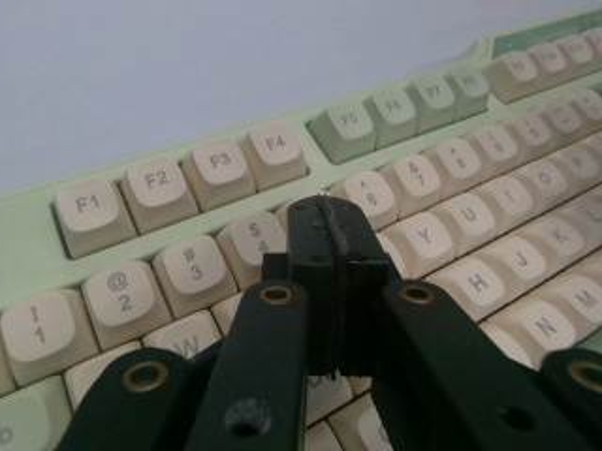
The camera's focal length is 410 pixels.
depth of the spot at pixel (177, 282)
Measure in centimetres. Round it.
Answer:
Around 10 centimetres
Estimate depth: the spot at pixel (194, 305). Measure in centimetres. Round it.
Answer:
Around 10 centimetres
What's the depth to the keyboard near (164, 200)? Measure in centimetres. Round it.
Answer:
Around 11 centimetres
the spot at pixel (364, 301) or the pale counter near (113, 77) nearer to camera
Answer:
The spot at pixel (364, 301)
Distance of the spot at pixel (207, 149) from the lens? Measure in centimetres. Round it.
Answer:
Around 12 centimetres
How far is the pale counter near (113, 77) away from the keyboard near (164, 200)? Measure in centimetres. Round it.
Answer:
Around 11 centimetres
